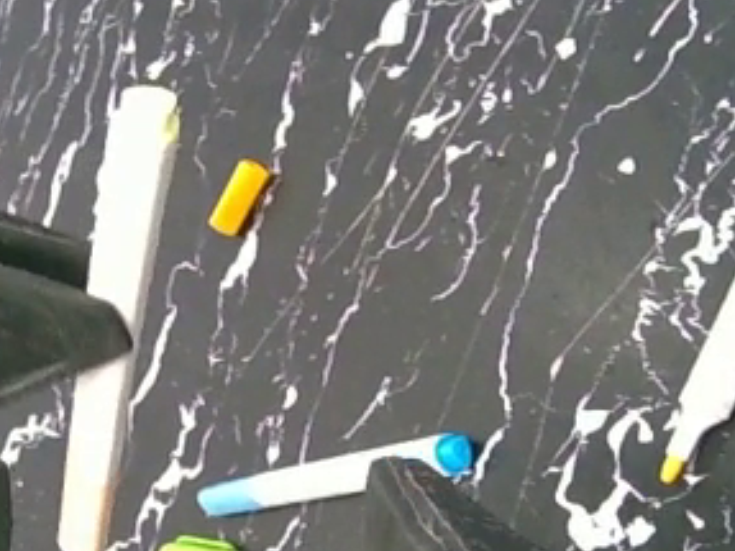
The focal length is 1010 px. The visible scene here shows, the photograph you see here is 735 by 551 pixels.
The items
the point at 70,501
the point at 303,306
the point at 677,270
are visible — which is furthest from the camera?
the point at 303,306

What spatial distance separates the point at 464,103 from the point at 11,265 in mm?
193

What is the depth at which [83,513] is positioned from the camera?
0.225 meters

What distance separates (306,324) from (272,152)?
8.0cm

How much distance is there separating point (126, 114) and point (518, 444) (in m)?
0.171

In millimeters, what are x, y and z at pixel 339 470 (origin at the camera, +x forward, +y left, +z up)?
(342, 10, -67)

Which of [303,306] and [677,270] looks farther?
[303,306]

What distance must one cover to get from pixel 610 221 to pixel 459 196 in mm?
58

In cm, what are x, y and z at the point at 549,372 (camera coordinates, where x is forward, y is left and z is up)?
(30.3, -5.2, -2.9)

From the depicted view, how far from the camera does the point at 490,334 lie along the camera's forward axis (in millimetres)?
321

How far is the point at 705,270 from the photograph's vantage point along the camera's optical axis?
27.9cm

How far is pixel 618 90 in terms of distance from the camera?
31.2 cm

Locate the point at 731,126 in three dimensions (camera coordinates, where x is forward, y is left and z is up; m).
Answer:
(0.285, -0.096, 0.039)

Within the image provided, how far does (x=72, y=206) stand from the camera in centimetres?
52.5

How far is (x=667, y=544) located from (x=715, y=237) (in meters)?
0.082

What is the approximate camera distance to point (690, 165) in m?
0.290

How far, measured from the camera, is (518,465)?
0.301 metres

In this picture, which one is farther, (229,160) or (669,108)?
(229,160)

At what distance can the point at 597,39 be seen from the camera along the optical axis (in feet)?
1.055

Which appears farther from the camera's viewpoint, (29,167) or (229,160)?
(29,167)

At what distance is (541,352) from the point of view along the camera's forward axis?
30.7 cm

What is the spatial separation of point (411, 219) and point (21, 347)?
18.6 centimetres

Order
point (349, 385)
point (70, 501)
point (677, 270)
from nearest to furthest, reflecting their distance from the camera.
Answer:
point (70, 501)
point (677, 270)
point (349, 385)
